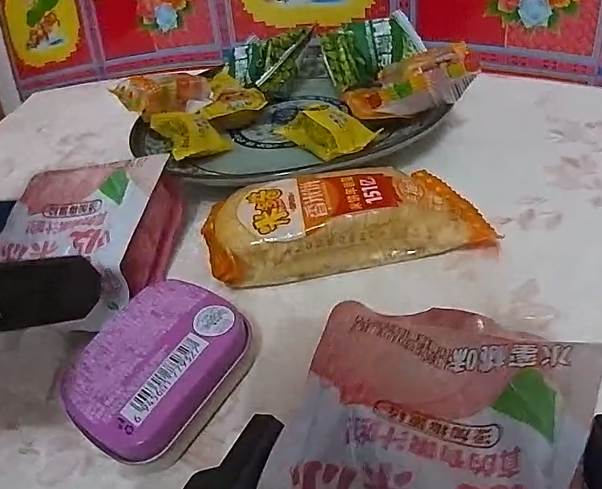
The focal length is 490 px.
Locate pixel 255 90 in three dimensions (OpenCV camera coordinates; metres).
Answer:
(-0.029, -0.087, 0.273)

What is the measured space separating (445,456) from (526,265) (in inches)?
3.86

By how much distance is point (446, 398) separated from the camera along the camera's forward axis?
92 millimetres

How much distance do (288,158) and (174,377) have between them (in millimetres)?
132

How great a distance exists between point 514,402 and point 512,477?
0.02 meters

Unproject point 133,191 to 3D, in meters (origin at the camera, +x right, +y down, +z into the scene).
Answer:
(-0.063, -0.020, 0.176)

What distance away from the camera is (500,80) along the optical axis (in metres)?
0.29

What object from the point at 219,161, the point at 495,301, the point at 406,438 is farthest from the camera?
the point at 219,161

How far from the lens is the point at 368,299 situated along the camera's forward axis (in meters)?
0.16

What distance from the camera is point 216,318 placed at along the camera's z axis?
0.464 feet

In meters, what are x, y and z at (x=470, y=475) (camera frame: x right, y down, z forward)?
(0.029, 0.041, 0.077)

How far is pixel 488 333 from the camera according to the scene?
0.10 meters

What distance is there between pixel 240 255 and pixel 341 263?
0.04m

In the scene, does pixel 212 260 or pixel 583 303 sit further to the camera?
pixel 212 260

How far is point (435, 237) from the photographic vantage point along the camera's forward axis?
162 mm

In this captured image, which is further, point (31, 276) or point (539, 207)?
point (539, 207)

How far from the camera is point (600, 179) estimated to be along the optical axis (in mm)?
189

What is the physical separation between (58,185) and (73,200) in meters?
0.02

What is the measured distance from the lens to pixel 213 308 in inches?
5.72

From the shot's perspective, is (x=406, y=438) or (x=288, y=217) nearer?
(x=406, y=438)

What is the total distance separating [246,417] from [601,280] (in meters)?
0.12

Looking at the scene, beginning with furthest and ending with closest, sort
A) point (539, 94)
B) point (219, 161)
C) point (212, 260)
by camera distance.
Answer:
point (539, 94) > point (219, 161) > point (212, 260)

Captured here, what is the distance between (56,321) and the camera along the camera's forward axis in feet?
0.45
